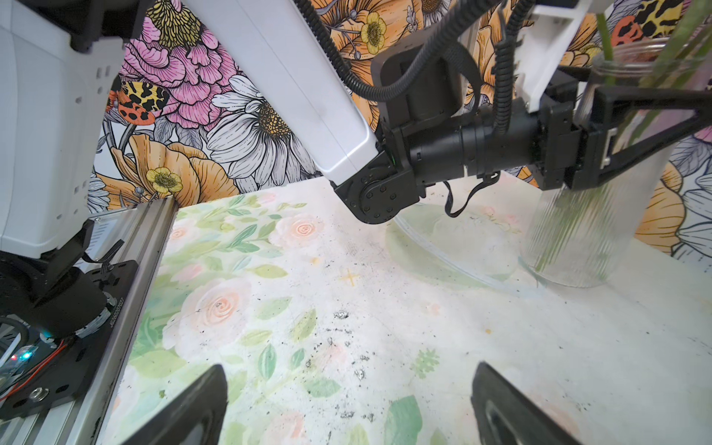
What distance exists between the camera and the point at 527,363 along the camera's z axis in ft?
0.83

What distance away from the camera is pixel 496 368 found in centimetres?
25.2

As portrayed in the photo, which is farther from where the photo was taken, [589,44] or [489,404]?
[589,44]

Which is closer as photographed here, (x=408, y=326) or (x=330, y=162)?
(x=330, y=162)

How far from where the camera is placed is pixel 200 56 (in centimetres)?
45.6

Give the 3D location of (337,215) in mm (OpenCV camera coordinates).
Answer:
(-22, -35, 472)

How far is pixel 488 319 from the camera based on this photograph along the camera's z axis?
0.29m

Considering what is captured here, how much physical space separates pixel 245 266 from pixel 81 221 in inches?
7.26

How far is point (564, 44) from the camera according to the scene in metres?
0.17

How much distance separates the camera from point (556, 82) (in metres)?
0.20

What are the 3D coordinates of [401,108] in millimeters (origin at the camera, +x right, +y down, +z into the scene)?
(45, -102, 213)

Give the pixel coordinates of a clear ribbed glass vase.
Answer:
(585, 231)

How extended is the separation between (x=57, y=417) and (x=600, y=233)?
576 millimetres

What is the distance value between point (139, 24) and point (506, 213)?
0.52m

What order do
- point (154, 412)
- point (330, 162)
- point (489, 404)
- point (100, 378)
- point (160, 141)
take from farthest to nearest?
point (160, 141), point (100, 378), point (154, 412), point (330, 162), point (489, 404)

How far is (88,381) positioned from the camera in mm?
263

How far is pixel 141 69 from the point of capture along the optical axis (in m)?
0.44

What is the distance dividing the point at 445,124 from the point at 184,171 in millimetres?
554
